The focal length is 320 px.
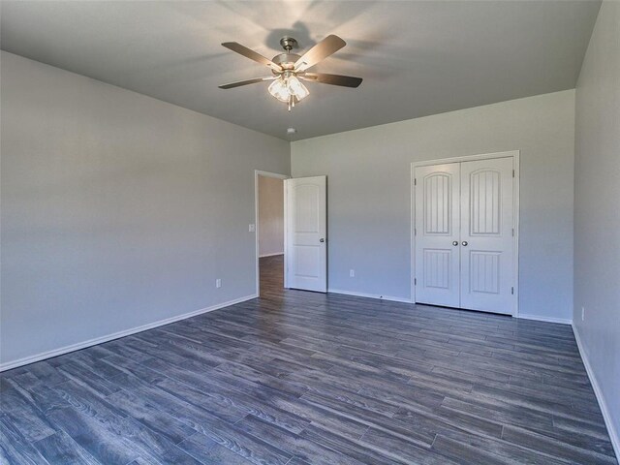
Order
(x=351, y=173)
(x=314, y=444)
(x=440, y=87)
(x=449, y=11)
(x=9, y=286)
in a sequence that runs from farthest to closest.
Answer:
(x=351, y=173)
(x=440, y=87)
(x=9, y=286)
(x=449, y=11)
(x=314, y=444)

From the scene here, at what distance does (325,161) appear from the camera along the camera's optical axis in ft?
18.6

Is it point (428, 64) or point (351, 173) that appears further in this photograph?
point (351, 173)

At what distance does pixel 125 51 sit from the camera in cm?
281

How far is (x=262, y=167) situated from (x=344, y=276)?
2.36 metres

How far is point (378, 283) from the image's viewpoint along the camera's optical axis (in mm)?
5164

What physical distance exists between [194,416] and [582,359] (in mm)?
3281

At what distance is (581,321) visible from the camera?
3.05 metres

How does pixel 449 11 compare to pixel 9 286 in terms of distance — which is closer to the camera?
pixel 449 11

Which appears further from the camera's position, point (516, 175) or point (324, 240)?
point (324, 240)

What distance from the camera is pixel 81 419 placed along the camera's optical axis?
83.4 inches

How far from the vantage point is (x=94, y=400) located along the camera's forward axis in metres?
2.34

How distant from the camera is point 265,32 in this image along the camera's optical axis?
8.31 ft

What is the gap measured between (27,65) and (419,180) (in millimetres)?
4659

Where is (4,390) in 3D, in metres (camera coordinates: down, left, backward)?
(1.22, 2.36, -2.46)

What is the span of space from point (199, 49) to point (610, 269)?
3.44 m

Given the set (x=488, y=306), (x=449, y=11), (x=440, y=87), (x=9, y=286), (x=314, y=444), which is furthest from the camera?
(x=488, y=306)

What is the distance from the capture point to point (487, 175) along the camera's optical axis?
13.9 ft

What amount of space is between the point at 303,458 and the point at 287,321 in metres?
2.36

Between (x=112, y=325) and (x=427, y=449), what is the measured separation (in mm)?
3335

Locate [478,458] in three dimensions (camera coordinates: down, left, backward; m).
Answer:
(1.23, -0.91, -1.73)

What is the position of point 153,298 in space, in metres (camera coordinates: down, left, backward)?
(0.81, 1.92, -3.90)

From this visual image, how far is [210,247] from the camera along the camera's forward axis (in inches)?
180
